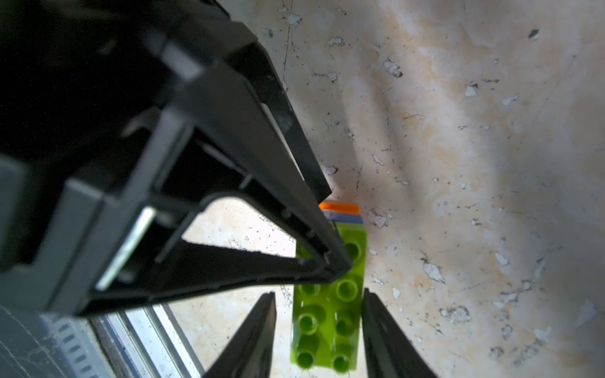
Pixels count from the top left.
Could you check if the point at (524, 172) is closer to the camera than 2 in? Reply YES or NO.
NO
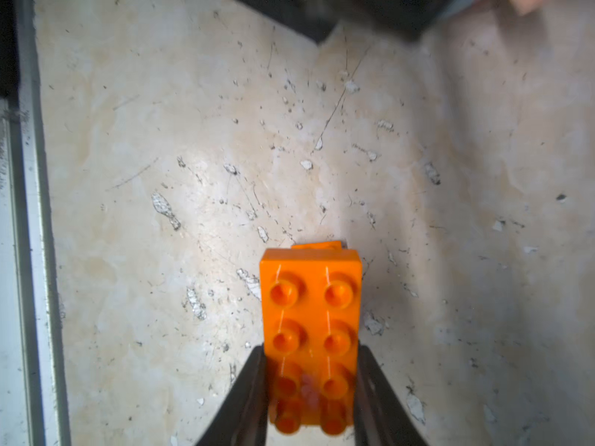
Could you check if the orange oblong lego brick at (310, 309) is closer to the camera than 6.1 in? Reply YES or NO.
YES
